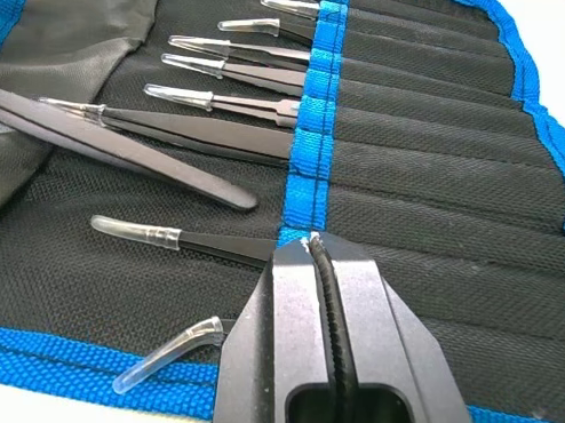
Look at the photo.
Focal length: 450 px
measured depth of point 405,258 (inches) = 5.0
depth at point 391,127 (inches) = 6.6
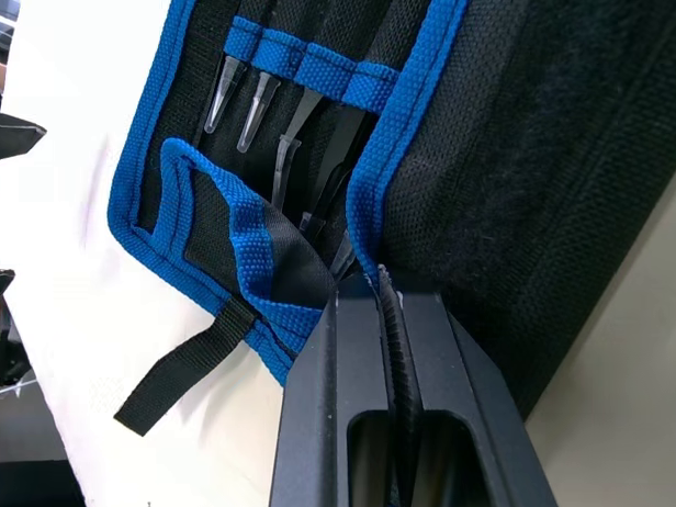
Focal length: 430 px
measured depth of point 401,205 (inches) = 3.8
depth at point 609,383 (inches) = 3.0
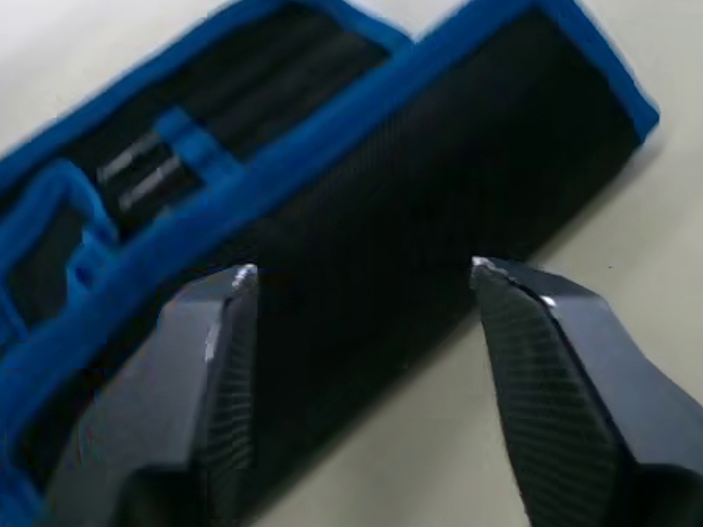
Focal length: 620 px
measured depth of point 176,275 (inches) = 5.5
depth at point 14,369 (inches) = 5.1
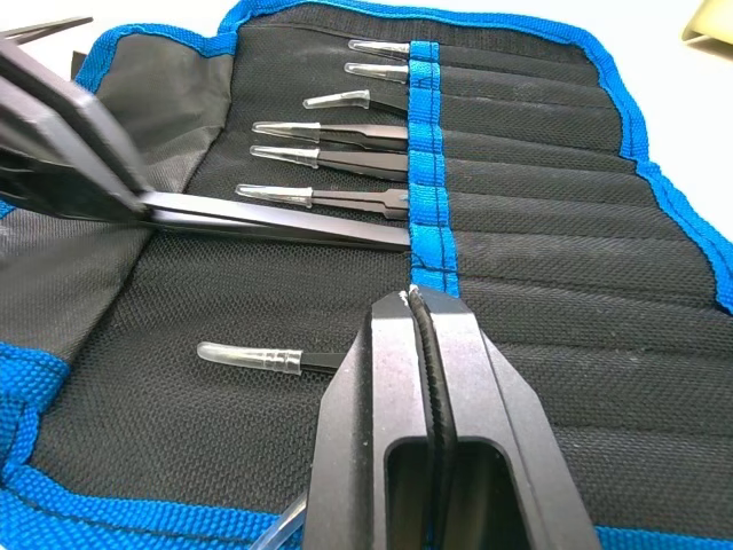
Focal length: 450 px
measured depth of point 640,193 (inches) = 6.3
depth at point 134,458 (inches) = 3.7
